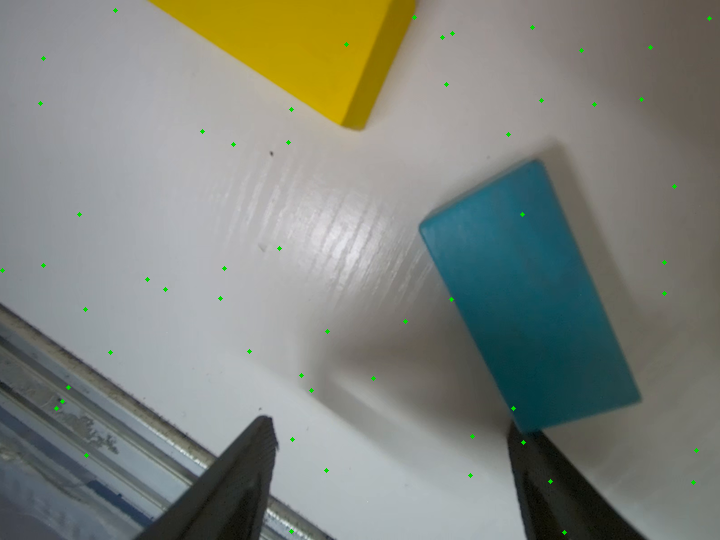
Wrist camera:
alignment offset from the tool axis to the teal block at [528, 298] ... right by 3.5 cm, then up by 4.8 cm
